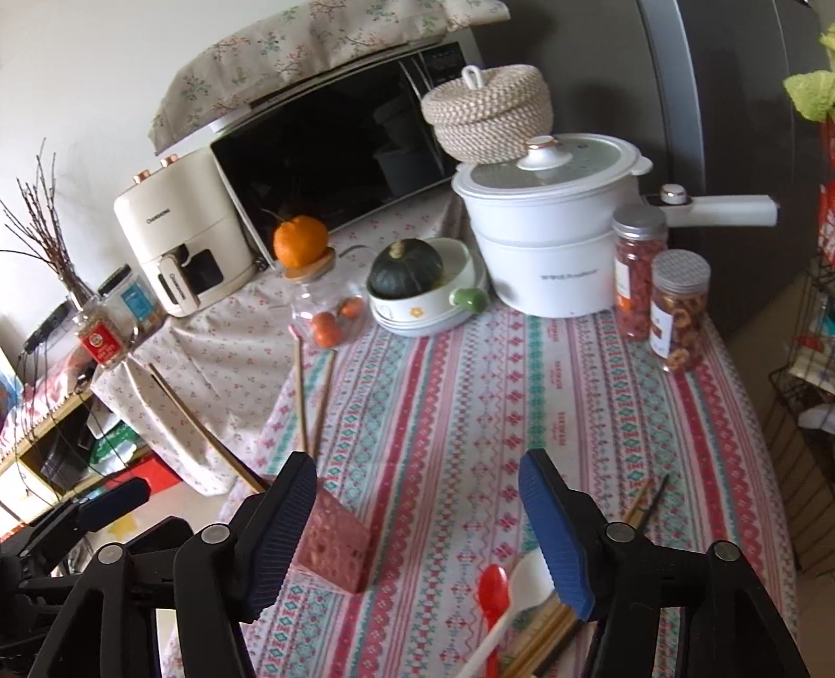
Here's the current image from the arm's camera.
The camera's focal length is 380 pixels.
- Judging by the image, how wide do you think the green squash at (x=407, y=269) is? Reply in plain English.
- It measures about 10.2 cm.
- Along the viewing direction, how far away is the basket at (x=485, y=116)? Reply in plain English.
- Estimated at 37.9 cm.
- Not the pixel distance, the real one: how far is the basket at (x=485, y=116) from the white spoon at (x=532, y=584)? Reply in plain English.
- Best guess: 47.2 cm.
